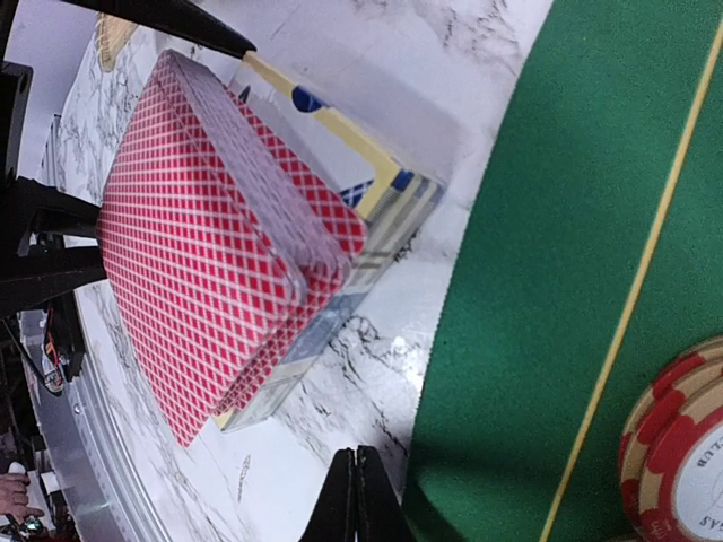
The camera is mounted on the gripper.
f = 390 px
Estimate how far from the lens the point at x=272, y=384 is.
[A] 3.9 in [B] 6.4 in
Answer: [A]
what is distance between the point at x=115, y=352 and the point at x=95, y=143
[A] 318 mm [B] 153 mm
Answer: [B]
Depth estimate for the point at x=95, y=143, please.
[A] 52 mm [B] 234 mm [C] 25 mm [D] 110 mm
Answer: [B]
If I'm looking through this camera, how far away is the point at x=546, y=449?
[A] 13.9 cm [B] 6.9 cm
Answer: [B]
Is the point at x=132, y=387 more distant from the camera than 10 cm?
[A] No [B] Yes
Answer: [B]
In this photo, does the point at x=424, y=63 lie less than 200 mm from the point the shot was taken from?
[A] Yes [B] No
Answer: [A]
